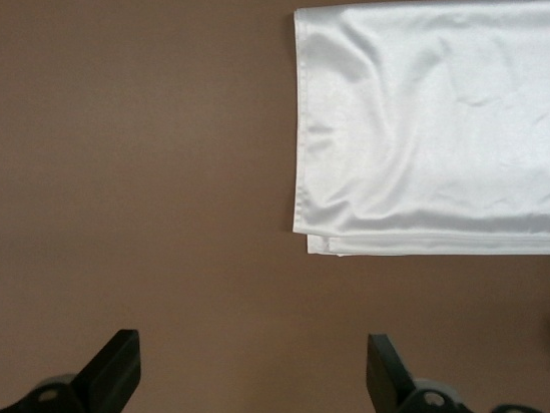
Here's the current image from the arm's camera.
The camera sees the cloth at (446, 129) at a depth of 544 mm.
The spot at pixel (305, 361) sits 625 mm from the camera.
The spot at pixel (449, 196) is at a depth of 557 mm.
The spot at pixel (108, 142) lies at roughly 590 mm from the camera.
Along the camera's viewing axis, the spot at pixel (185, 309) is 626 mm out.
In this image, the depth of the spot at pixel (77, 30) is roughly 565 mm.
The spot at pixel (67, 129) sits 592 mm from the camera.
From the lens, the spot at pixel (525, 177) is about 545 mm away.
